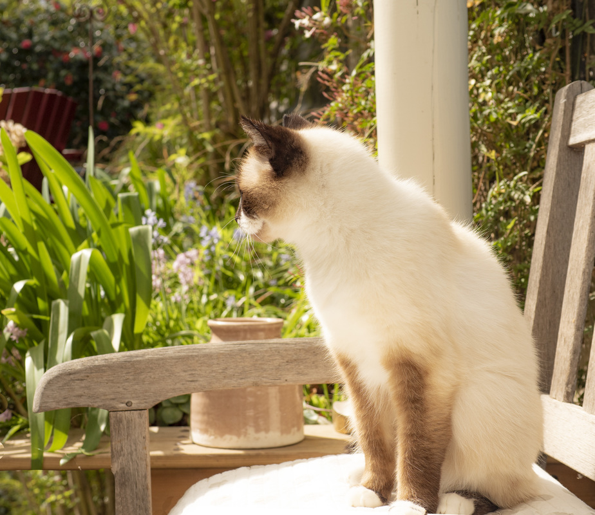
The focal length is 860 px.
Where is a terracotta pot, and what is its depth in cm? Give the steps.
Position in the image: (248, 403)
Endpoints: (246, 318), (248, 448)
Size in pixels = sqrt((248 - 246)^2 + (448 - 318)^2) = 130 px
True size ≈ 21.5 cm
Distance from the camera = focal length * true size / size in pixels = 860 * 21.5 / 130 = 142.2 cm
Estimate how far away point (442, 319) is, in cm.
102.6
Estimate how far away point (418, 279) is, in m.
1.024
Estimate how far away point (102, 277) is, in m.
1.565
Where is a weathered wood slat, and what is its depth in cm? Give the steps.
Position in the image: (553, 230)
Endpoints: (543, 390), (571, 84)
Size in pixels = sqrt((571 - 543)^2 + (390 - 84)^2) = 307 px
True size ≈ 43.1 cm
Distance from the camera = focal length * true size / size in pixels = 860 * 43.1 / 307 = 120.7 cm
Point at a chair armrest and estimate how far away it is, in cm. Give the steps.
Position in the image: (182, 374)
Endpoints: (35, 392), (329, 358)
Size in pixels = sqrt((329 - 35)^2 + (392 - 358)^2) = 296 px
True size ≈ 38.8 cm
Distance from the camera = focal length * true size / size in pixels = 860 * 38.8 / 296 = 112.7 cm
